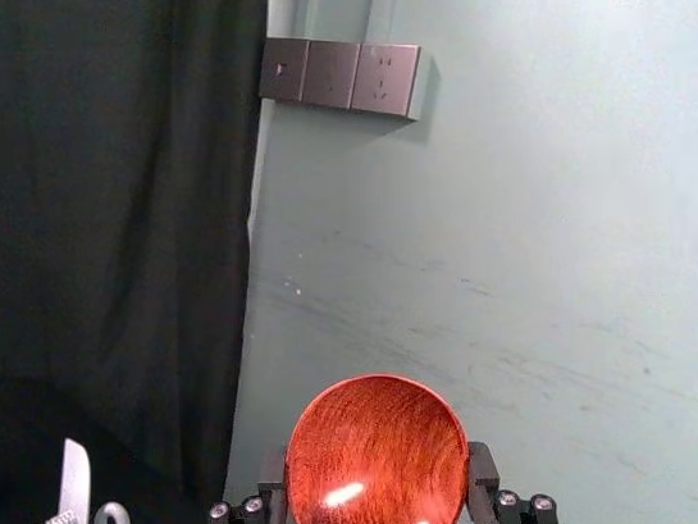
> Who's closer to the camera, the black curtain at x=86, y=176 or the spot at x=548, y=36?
The spot at x=548, y=36.
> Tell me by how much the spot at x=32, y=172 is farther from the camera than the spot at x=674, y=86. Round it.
15 centimeters.
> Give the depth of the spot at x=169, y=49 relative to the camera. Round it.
76 centimeters.
